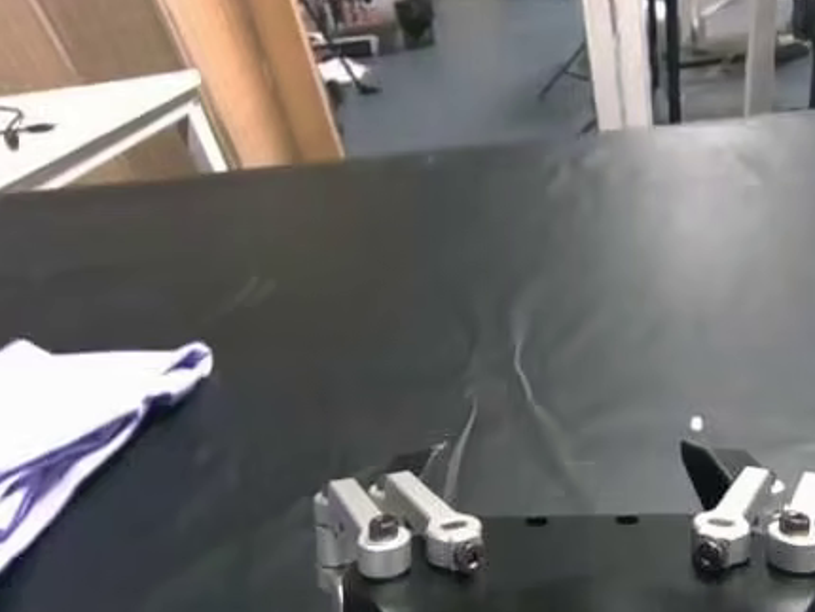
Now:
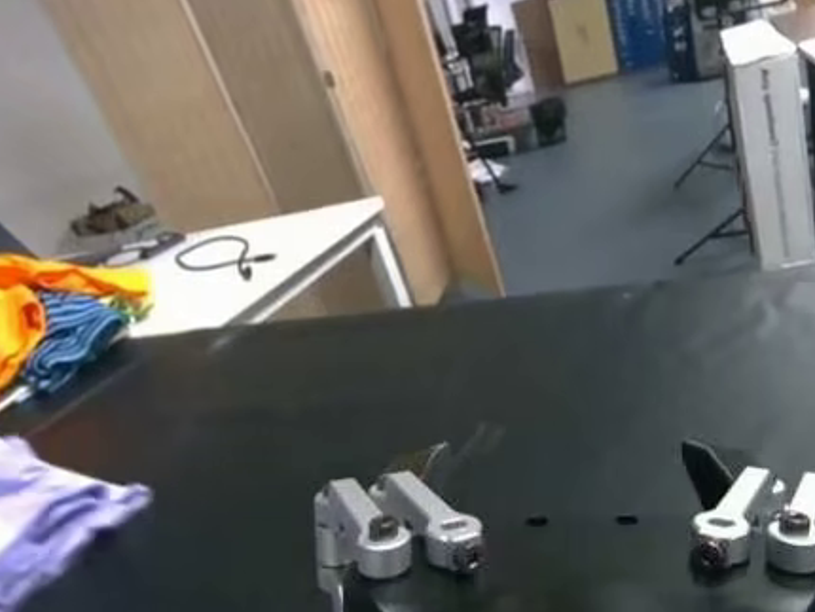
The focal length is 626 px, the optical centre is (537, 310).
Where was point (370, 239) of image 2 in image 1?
[184, 119]
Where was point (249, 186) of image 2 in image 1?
[44, 61]
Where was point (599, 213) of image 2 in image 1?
[463, 120]
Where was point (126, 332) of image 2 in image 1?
out of view
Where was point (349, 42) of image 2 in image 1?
out of view
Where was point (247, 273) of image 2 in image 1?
[14, 143]
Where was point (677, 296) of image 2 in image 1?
[479, 158]
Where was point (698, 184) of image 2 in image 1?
[562, 95]
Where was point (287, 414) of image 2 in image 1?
[34, 278]
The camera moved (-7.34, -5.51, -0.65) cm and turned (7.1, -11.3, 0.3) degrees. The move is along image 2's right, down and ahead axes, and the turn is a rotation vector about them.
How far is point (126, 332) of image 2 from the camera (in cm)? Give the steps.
In image 1: out of view, so can't triangulate
Depth by eye ≈ 95.6 cm
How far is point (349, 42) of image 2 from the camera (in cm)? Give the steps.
In image 1: out of view, so can't triangulate
Depth by eye ≈ 216.0 cm
